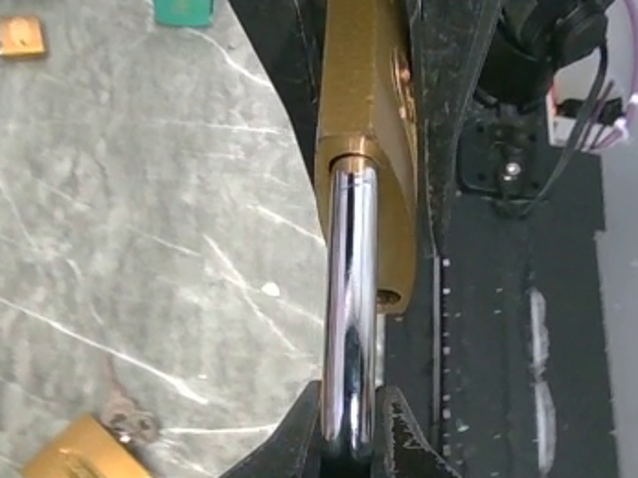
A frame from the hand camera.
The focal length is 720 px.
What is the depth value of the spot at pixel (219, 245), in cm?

46.2 centimeters.

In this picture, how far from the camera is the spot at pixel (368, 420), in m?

0.110 meters.

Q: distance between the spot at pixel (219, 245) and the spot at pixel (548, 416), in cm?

23.5 centimeters.

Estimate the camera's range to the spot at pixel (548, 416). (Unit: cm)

43.8 centimeters.

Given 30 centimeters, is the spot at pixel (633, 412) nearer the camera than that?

No.

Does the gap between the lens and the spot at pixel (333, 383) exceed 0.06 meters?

Yes.

